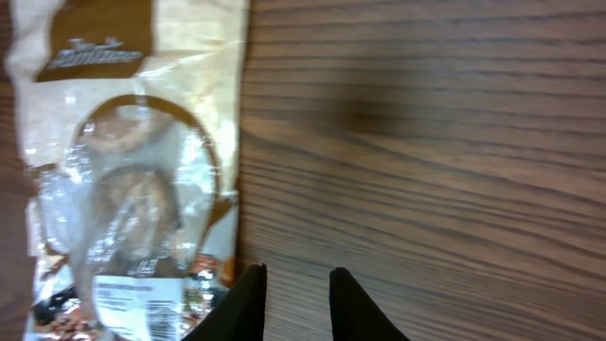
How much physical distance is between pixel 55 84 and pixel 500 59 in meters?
0.220

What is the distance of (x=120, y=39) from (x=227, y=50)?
5.4cm

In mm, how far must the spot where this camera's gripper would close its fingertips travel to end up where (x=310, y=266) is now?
79

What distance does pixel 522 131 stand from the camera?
136 mm

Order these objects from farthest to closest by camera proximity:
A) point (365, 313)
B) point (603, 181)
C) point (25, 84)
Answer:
point (25, 84) > point (603, 181) > point (365, 313)

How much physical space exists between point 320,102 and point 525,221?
4.39 inches

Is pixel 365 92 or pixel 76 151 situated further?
pixel 76 151

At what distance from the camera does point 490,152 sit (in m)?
0.140

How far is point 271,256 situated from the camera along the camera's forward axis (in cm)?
17.6

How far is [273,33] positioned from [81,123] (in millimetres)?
115

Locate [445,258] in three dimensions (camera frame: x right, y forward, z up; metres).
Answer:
(0.073, 0.153, -0.044)

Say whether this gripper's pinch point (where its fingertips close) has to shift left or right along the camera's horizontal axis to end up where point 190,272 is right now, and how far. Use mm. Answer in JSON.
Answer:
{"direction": "left", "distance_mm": 57}

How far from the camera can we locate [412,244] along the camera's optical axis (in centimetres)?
15.6

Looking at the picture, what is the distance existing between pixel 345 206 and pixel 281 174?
38mm

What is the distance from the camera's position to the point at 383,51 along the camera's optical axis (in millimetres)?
144

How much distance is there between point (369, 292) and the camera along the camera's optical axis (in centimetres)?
16.5

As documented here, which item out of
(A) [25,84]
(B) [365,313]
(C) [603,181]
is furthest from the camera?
(A) [25,84]

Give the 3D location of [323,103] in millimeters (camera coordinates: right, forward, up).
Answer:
(12, 155, 33)

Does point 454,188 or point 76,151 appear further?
point 76,151

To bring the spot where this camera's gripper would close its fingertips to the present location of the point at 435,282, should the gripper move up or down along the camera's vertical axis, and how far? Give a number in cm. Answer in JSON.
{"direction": "down", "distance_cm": 2.3}

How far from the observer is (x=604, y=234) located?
5.32 inches

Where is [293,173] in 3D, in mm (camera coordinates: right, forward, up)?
(-4, 165, -2)

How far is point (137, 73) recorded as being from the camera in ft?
0.496

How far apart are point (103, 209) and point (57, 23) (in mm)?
104

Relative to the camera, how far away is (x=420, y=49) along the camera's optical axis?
140 millimetres

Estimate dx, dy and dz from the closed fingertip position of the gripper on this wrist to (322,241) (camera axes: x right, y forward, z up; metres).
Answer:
(0.012, 0.072, -0.004)

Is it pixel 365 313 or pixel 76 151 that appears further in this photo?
pixel 76 151
